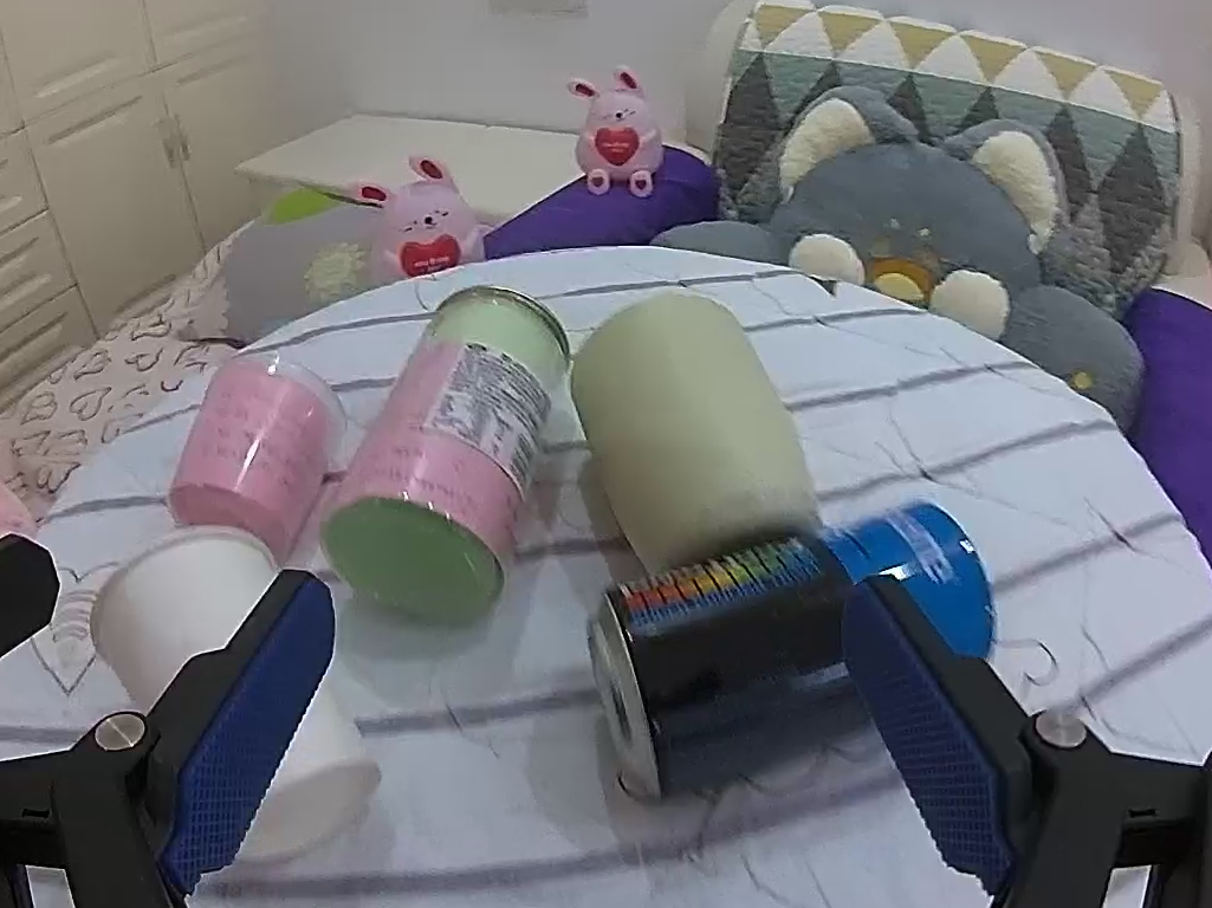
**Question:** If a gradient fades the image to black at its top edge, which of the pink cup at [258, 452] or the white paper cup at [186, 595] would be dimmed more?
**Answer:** the pink cup

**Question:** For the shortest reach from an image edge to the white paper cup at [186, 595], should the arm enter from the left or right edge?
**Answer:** left

